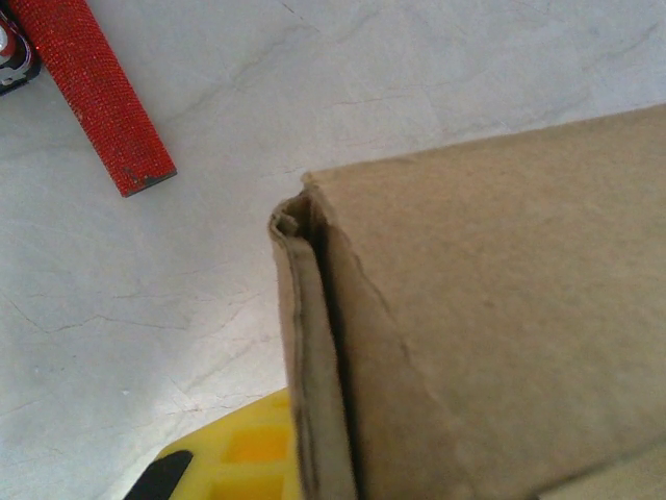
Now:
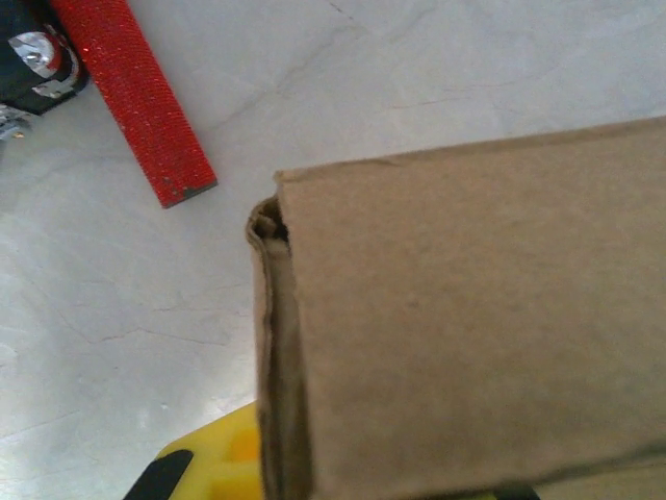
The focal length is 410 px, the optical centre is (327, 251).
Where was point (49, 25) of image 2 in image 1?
[1, 11]
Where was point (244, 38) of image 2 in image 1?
[199, 32]
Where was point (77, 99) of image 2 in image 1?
[28, 87]
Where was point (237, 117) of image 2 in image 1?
[194, 108]
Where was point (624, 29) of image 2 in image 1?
[539, 40]
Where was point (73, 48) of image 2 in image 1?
[25, 35]
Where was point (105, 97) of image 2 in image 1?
[61, 85]
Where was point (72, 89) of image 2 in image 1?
[24, 76]
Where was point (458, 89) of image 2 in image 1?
[400, 87]
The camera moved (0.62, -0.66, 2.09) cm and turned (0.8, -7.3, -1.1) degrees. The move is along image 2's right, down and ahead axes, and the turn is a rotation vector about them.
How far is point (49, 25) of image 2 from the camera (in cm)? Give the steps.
Same point in image 1: (1, 11)
Lens distortion: small
Without the rotation = (1, 11) rotated by (-0.8, 7.3, 1.1) degrees = (85, 33)
Disparity in x = 85 − 49 = 36 px
Pixels from centre = 85 − 327 = -242 px
Depth = (focal length × move right − pixels from centre × move ahead) ÷ disparity = (410 × 0.62 − (-242) × 2.09) ÷ 36 = (254.2 − (-505.78)) ÷ 36 = 759.98 ÷ 36 = 21.1 cm
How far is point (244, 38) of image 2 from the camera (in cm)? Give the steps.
Same point in image 1: (199, 32)
Lens distortion: small
Without the rotation = (199, 32) rotated by (-0.8, 7.3, 1.1) degrees = (259, 44)
Disparity in x = 259 − 244 = 15 px
Pixels from centre = 259 − 327 = -68 px
Depth = (focal length × move right − pixels from centre × move ahead) ÷ disparity = (410 × 0.62 − (-68) × 2.09) ÷ 15 = (254.2 − (-142.12)) ÷ 15 = 396.32 ÷ 15 = 26.4 cm
